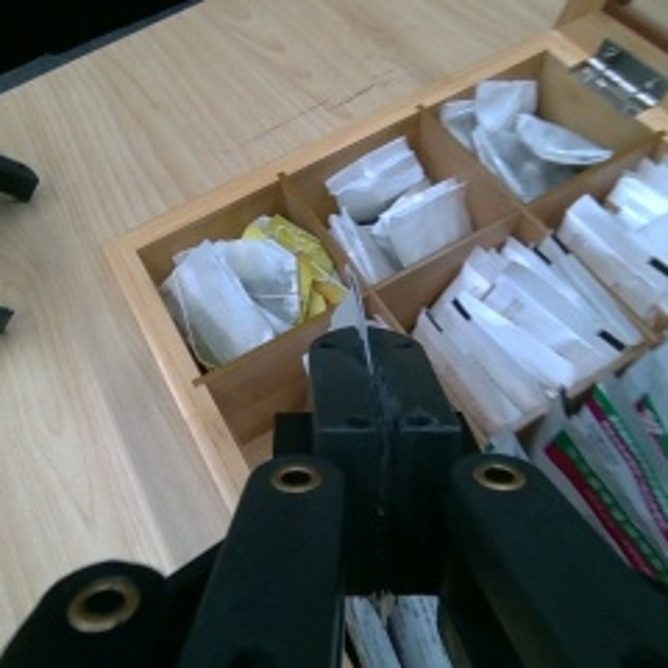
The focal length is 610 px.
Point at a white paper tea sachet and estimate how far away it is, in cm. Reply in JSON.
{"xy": [382, 173], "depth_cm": 26.6}
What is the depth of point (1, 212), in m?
0.370
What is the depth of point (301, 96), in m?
0.388
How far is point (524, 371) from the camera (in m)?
0.203
